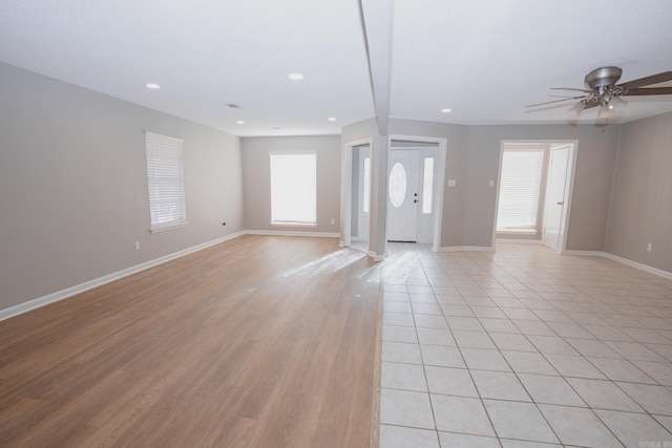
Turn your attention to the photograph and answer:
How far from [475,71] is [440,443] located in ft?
10.2

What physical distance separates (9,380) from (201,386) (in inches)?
51.8

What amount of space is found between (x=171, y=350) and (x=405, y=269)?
3345 millimetres

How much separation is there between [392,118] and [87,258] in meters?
4.83

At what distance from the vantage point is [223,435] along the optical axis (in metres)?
1.58

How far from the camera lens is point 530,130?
213 inches

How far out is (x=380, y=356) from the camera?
233 centimetres

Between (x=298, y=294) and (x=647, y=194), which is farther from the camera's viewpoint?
(x=647, y=194)

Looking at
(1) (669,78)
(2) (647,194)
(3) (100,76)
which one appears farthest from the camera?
(2) (647,194)

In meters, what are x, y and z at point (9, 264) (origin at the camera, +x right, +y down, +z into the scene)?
(-3.17, 0.40, 2.82)

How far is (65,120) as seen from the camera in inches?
129

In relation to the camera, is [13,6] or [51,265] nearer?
[13,6]

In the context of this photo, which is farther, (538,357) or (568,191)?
(568,191)

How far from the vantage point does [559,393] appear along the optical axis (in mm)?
1911

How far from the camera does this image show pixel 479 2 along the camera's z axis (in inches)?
70.3

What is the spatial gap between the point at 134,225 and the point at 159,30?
303 cm

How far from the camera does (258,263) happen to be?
4.84 meters

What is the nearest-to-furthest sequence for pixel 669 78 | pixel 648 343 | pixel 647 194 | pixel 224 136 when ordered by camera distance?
pixel 669 78 → pixel 648 343 → pixel 647 194 → pixel 224 136

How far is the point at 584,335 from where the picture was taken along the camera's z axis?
2.65 meters

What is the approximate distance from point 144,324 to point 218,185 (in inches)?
159

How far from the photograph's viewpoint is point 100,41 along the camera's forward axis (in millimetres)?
2320

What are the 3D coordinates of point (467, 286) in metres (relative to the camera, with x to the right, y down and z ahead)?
(1.74, 0.83, 3.84)

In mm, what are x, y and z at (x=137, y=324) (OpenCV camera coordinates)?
(-1902, 964, 2773)
